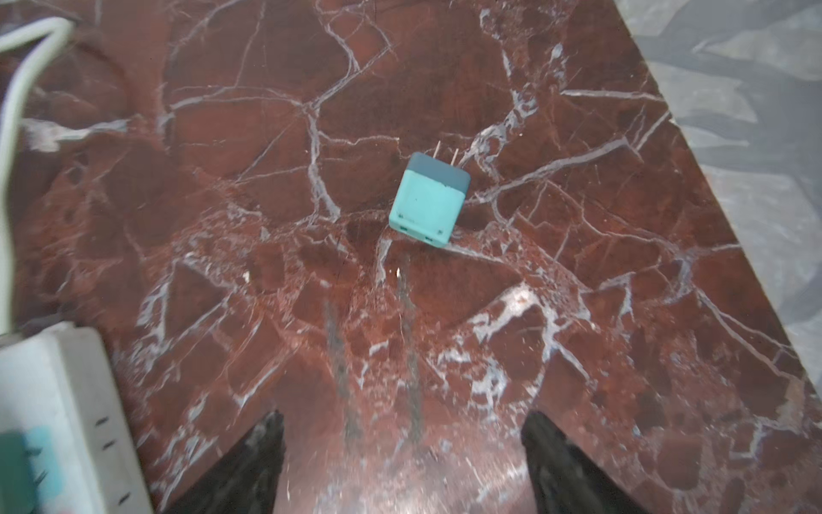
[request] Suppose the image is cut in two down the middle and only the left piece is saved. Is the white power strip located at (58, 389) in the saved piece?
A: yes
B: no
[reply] A
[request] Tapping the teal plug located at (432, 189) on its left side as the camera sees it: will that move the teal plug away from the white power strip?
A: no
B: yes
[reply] B
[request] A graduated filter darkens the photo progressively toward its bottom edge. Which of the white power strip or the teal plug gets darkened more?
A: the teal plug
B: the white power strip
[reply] B
